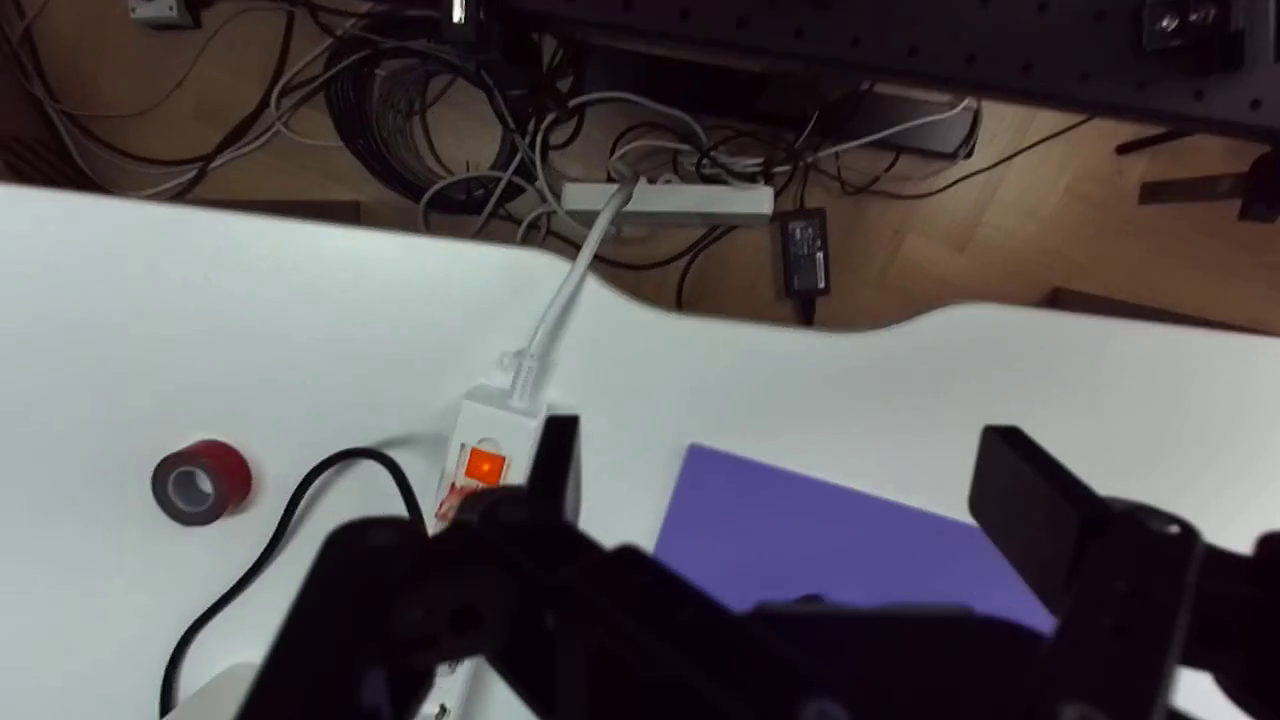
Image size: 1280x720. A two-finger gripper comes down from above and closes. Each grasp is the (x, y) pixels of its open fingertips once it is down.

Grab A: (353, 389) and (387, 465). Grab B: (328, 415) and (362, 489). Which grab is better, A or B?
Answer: B

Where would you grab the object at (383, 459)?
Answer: [[309, 446], [333, 494]]

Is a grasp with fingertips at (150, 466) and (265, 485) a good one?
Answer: Yes

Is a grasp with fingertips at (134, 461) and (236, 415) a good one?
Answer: No

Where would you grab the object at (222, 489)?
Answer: [[177, 432], [240, 523]]

